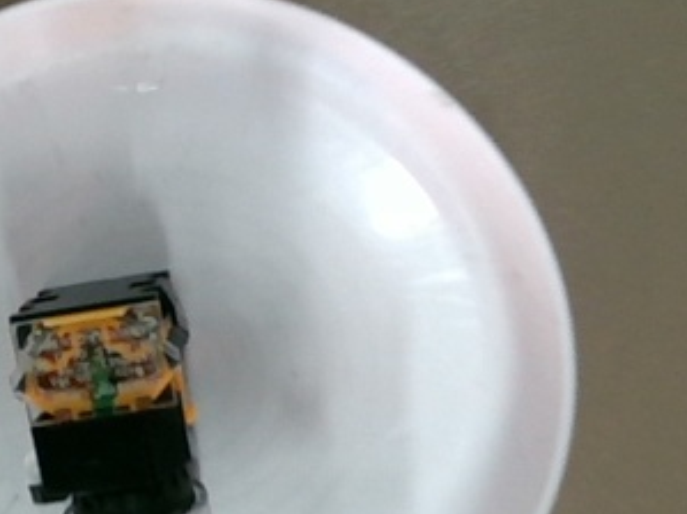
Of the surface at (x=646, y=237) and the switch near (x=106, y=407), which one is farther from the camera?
The surface at (x=646, y=237).

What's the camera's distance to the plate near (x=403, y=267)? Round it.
~8 inches.

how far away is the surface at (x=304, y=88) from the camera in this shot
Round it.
~8 inches.

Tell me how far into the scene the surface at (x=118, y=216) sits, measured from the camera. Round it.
~8 inches.

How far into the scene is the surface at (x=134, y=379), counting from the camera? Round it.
~7 inches.

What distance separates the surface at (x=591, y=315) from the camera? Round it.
~9 inches.

